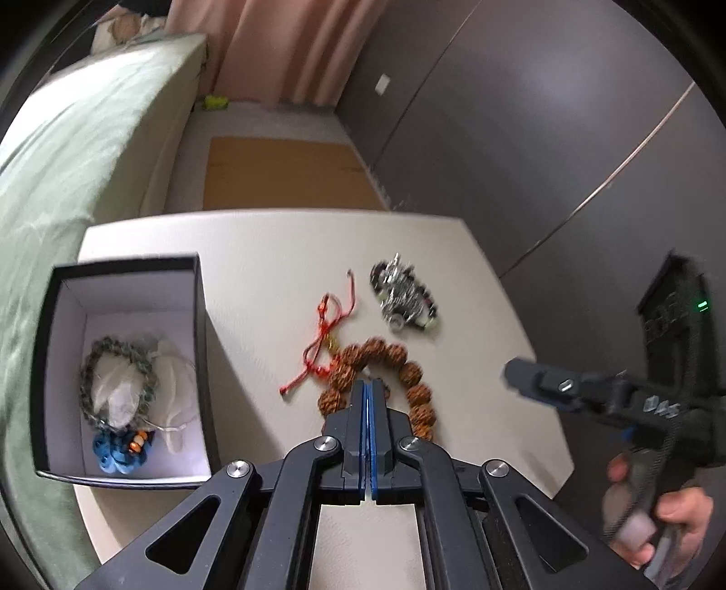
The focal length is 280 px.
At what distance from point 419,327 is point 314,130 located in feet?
4.380

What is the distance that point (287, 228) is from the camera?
0.234 meters

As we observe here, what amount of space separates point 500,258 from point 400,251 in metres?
0.510

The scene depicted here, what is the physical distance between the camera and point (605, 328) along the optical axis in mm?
437

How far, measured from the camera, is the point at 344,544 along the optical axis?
0.435 feet

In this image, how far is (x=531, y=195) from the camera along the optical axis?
54.9 centimetres

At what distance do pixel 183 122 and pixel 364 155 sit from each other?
0.809 m

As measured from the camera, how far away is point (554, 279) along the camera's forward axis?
538mm

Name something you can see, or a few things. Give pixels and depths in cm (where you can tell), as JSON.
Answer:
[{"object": "red cord bracelet", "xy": [325, 334]}, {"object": "green beaded bracelet", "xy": [114, 381]}, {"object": "green cover", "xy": [59, 159]}, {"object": "white table", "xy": [272, 272], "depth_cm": 20.8}, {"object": "brown seed-bead bracelet", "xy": [411, 375]}]

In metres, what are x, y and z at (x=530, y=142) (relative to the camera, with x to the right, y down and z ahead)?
(0.411, -0.430, 0.506)

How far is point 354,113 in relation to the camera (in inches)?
45.46

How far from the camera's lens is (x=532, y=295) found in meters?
0.597

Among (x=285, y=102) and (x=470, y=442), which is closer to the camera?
(x=470, y=442)

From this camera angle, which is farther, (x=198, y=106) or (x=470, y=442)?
(x=198, y=106)

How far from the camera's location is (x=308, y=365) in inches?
7.22

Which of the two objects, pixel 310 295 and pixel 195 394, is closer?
pixel 195 394

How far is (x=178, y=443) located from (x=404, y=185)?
3.379 ft

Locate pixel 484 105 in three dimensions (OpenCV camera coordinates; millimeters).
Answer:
(342, -605, 581)
